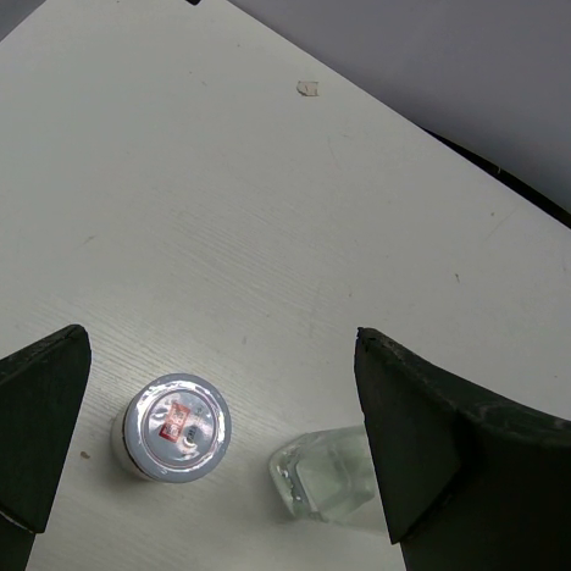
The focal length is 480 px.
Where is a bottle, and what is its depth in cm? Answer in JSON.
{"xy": [332, 494], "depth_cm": 33.3}
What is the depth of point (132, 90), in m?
0.46
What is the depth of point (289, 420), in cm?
39.5
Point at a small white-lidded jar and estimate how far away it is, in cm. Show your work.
Position in the image: (171, 433)
Edge pixels: (137, 394), (211, 468)
Size in the image = √((211 - 137)² + (468 - 394)²) = 105 px
Physical size ≈ 6.0 cm
Depth = focal length · physical size / size in the image = 480 · 6.0 / 105 = 27.4 cm
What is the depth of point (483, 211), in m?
0.56
